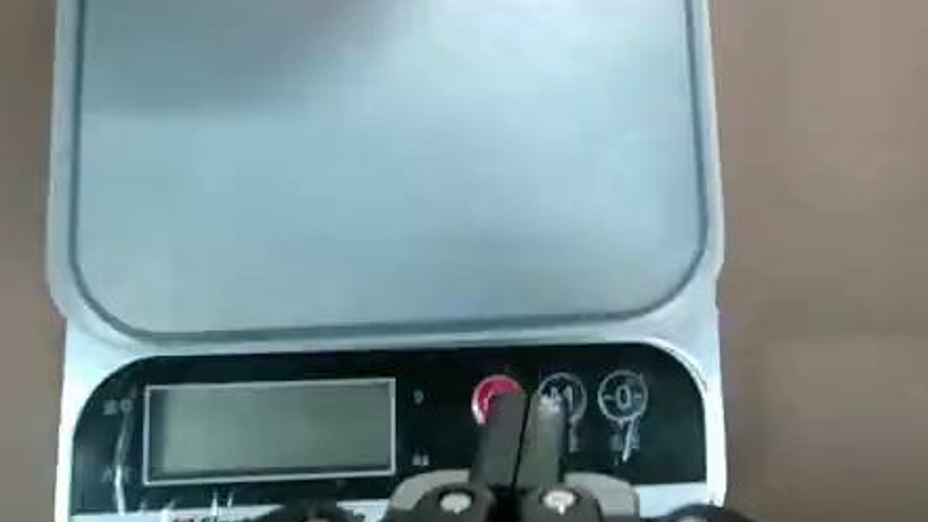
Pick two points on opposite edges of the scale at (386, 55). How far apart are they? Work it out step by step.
Actual size: about 14.2 cm
Opposite edges: (50, 171), (716, 122)
Size in the image = sqrt((716 - 50)^2 + (171 - 122)^2) = 668 px
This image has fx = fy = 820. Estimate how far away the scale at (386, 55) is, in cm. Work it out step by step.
Distance = focal length * actual size / size in the image = 820 * 14.2 / 668 = 17.4 cm
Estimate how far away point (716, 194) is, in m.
0.183
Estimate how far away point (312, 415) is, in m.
0.181
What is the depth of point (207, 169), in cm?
17.1
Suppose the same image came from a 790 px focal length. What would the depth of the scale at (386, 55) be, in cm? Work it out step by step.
Distance = focal length * actual size / size in the image = 790 * 14.2 / 668 = 16.8 cm
